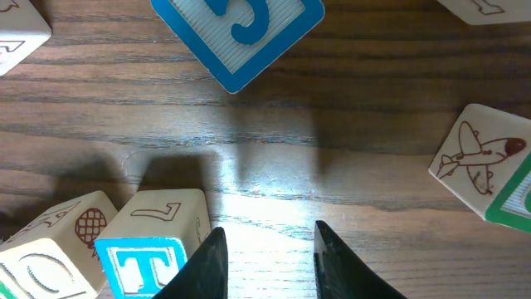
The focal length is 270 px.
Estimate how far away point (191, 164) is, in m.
0.109
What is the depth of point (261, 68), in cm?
6.5
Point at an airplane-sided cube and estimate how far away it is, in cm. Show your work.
Position in the image: (485, 169)
Edges: (476, 212), (505, 112)
Size in the image = √((505 - 476)² + (212 - 112)²) = 104 px
Actual size ≈ 3.2 cm
Distance = focal length × actual size / size in the image = 270 × 3.2 / 104 = 8.3 cm
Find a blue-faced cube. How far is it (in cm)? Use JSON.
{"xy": [237, 30], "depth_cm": 6.2}
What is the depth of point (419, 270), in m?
0.125
